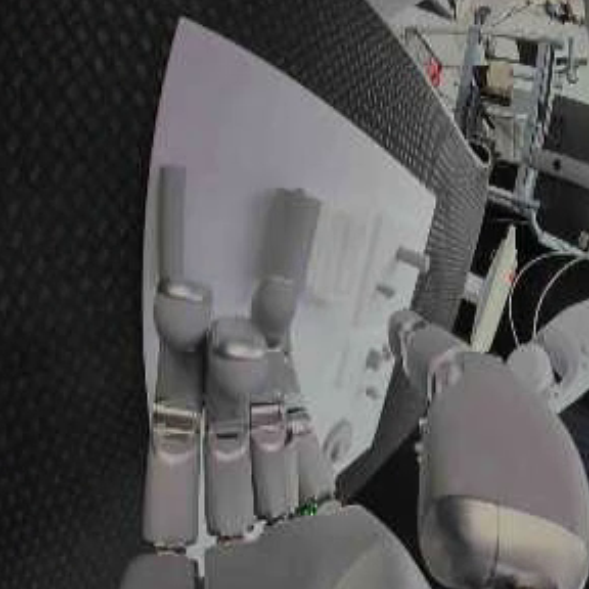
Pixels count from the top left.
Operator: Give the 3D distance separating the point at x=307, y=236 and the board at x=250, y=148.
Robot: 7.7 cm.
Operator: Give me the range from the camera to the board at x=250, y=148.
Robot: 17.7 cm.
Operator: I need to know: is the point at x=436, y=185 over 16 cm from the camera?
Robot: Yes.
